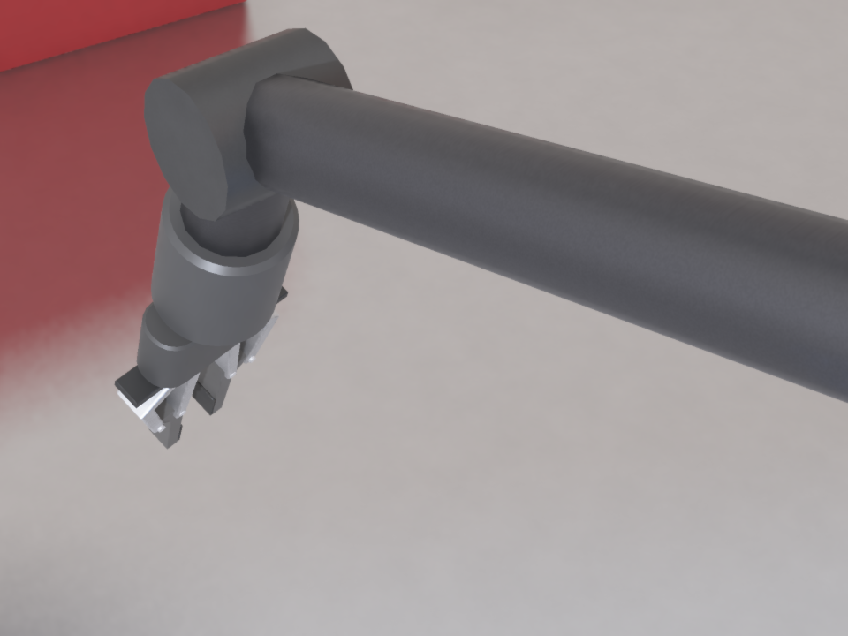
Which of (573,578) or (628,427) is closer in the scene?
(573,578)

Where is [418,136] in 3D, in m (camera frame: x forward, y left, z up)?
(0.476, 0.002, 0.061)

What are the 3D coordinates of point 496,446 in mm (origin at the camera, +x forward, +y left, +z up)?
(1926, -100, -176)

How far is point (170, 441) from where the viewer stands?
2.659 feet

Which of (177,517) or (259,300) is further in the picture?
(177,517)

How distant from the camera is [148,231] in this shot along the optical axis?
226.7 cm

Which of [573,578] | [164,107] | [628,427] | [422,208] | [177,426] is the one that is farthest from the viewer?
[628,427]

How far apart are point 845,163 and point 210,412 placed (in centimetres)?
188.1

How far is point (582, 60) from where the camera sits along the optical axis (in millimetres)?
2711

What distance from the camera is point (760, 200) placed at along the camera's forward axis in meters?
0.392

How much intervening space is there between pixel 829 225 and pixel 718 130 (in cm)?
223.1

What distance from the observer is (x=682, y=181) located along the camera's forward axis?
409 mm

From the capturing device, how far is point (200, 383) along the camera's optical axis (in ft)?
2.691

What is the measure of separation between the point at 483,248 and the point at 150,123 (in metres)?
0.187

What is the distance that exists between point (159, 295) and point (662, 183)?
1.070 feet

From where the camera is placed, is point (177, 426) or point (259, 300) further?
point (177, 426)

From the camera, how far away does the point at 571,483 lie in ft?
6.161

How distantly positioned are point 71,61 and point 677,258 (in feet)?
7.971

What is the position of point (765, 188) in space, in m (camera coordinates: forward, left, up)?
(2.405, -0.585, 0.222)

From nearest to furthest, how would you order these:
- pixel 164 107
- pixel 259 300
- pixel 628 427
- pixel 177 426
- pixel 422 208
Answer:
1. pixel 422 208
2. pixel 164 107
3. pixel 259 300
4. pixel 177 426
5. pixel 628 427

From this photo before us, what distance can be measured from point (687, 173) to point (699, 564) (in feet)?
2.847

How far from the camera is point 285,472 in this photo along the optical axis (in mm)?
1879

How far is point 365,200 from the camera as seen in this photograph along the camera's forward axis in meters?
0.490
